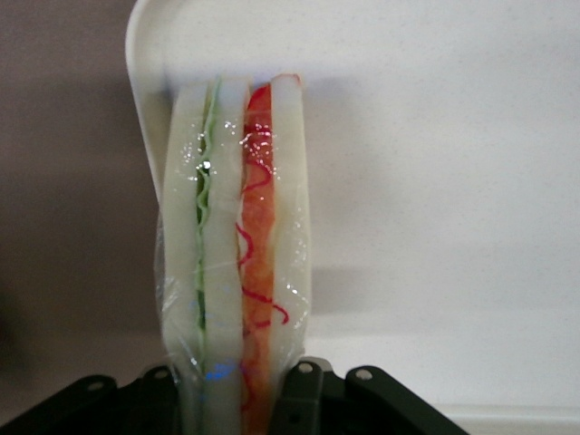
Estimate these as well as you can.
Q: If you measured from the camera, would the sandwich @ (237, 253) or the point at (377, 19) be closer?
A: the sandwich @ (237, 253)
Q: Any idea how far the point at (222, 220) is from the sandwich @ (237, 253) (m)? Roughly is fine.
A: 0.01 metres
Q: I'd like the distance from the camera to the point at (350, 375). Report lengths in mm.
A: 110 millimetres
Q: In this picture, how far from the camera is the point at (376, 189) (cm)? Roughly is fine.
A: 17 centimetres
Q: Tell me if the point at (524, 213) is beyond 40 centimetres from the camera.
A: no
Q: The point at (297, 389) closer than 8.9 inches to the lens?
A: yes
